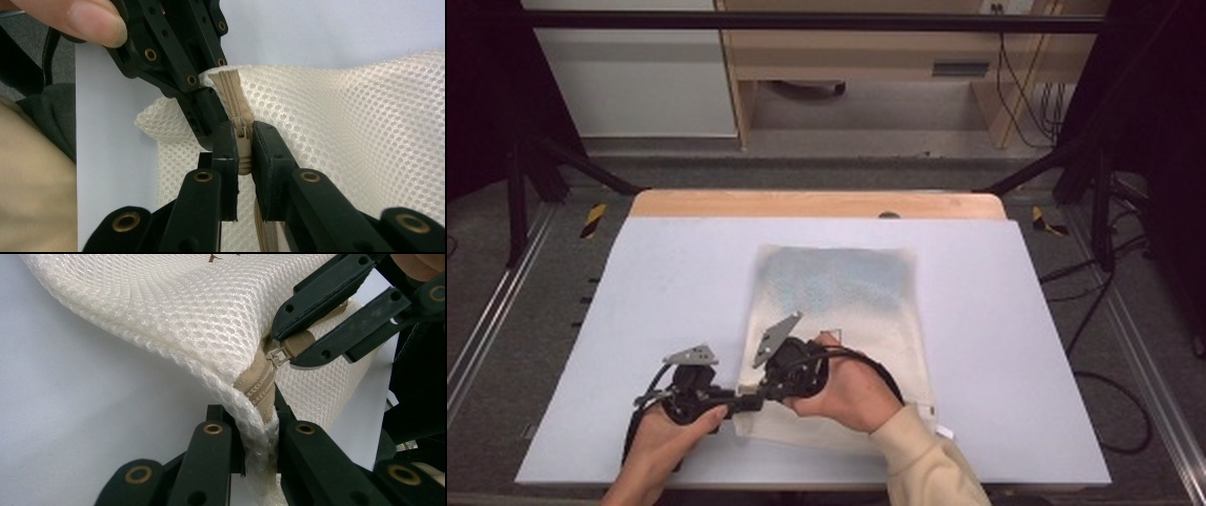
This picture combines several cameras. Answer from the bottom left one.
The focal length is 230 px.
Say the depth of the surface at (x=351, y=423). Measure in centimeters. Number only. 18.3
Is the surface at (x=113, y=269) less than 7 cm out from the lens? No
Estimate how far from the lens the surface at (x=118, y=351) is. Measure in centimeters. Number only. 11.6
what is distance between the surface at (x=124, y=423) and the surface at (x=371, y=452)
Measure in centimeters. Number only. 18.0
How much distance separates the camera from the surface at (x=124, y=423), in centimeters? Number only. 10.1
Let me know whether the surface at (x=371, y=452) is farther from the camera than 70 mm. Yes
